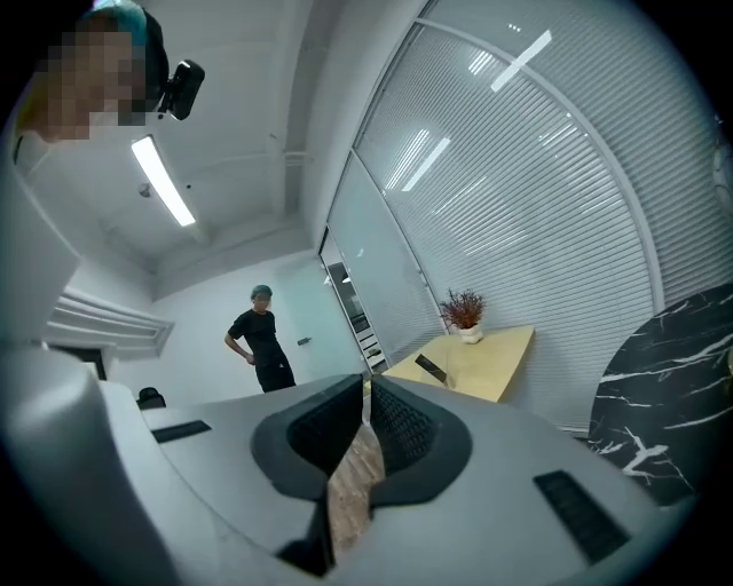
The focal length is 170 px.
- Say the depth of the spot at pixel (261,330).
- 152 cm
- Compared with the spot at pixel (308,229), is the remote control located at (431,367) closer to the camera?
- Yes
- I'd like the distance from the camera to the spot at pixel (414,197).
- 96 cm
